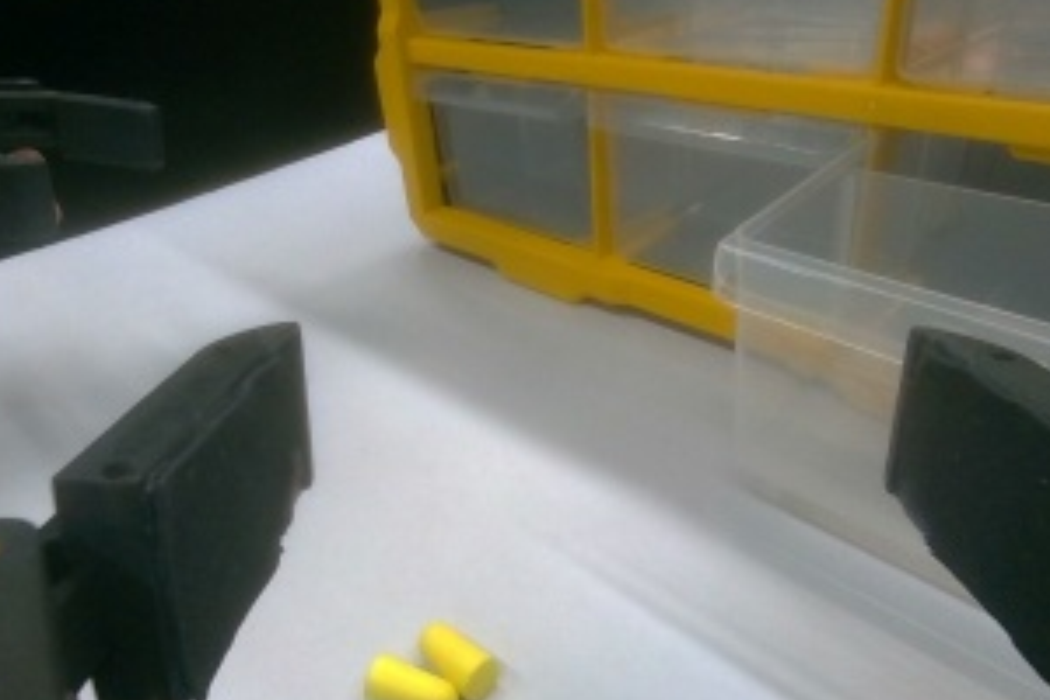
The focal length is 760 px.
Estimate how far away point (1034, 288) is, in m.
0.216
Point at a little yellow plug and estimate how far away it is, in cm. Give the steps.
Location: (460, 659)
Edges: (428, 628), (488, 687)
Span in pixels = sqrt((488 - 428)^2 + (687 - 628)^2) = 84 px
True span ≈ 2.2 cm
Distance = focal length * true span / span in pixels = 760 * 2.2 / 84 = 19.9 cm
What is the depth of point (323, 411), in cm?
32.2
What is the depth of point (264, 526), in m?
0.080
